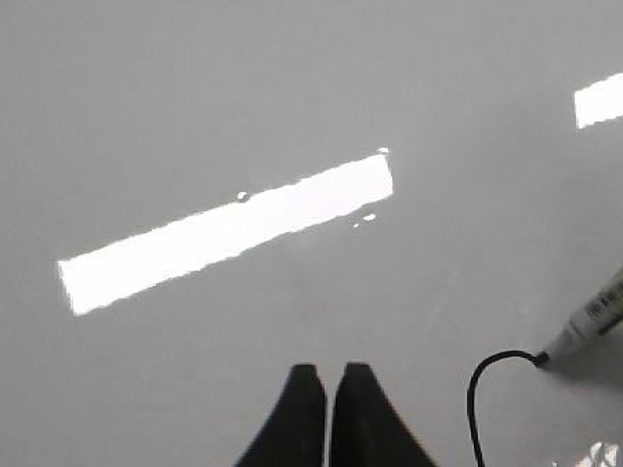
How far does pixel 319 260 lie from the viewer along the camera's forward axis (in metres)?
0.313

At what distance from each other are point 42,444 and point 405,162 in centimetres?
20.7

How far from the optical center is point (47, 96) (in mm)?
311

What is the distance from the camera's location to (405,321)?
0.310m

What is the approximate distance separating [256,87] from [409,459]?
281 mm

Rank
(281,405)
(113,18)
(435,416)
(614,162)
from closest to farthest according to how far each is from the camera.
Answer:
1. (281,405)
2. (435,416)
3. (113,18)
4. (614,162)

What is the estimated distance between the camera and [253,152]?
1.075ft

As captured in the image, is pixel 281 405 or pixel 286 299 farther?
pixel 286 299

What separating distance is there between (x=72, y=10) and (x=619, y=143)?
307 mm

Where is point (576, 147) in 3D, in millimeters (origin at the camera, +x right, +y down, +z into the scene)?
(151, -49, 384)

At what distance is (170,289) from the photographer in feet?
0.949

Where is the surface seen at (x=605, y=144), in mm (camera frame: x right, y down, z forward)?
(170, -52, 391)

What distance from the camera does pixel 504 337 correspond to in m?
0.319

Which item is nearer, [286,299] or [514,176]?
[286,299]

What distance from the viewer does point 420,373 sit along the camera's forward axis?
0.989 feet

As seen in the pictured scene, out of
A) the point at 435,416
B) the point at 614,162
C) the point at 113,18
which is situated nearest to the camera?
the point at 435,416

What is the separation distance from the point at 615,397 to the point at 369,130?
0.573 feet

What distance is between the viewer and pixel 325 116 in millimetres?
348

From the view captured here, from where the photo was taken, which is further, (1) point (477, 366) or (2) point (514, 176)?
(2) point (514, 176)

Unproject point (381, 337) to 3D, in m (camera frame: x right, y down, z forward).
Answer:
(0.032, 0.047, 0.304)

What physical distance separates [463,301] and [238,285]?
10.7 centimetres

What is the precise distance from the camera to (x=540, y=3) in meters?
0.432

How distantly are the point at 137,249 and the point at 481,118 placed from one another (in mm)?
200
